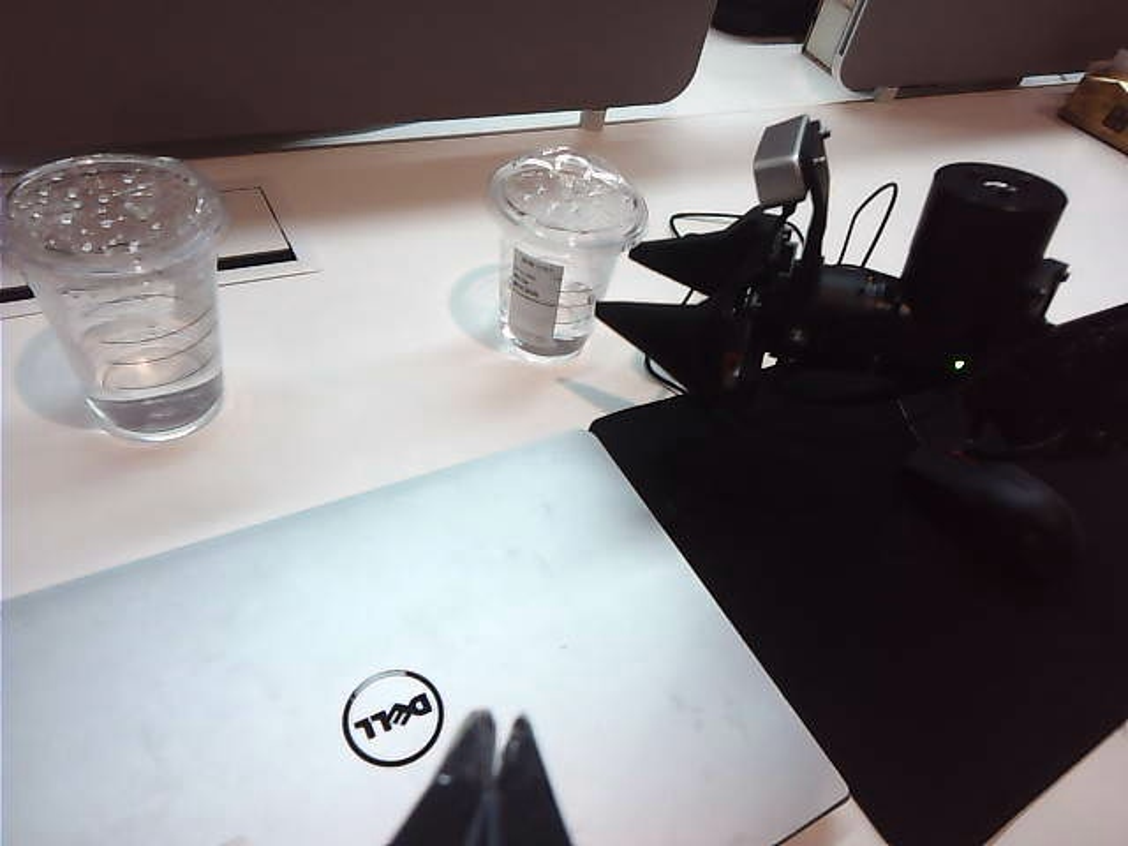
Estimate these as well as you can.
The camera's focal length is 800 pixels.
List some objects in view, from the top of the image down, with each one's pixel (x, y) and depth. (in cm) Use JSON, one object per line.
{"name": "grey desk divider panel", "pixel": [883, 43], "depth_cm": 88.6}
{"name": "grey desk divider panel", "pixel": [78, 74], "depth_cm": 52.9}
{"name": "clear plastic cup", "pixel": [566, 215], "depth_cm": 46.5}
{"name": "clear plastic cup", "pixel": [118, 252], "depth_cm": 34.6}
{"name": "silver laptop", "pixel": [307, 677], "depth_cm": 33.8}
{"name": "black mouse pad", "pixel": [949, 686], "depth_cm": 41.0}

